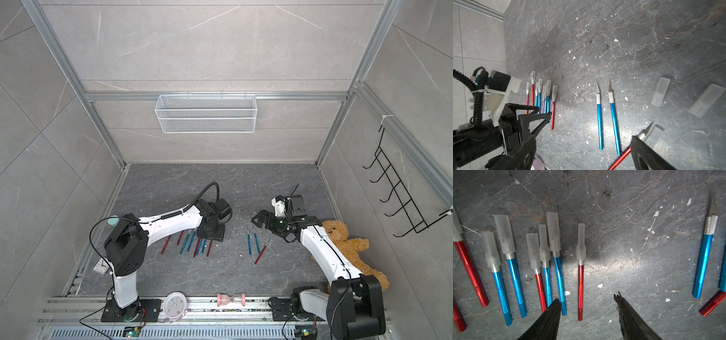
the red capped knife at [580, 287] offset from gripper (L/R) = Left 12 mm.
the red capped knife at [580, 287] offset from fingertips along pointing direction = 34 mm.
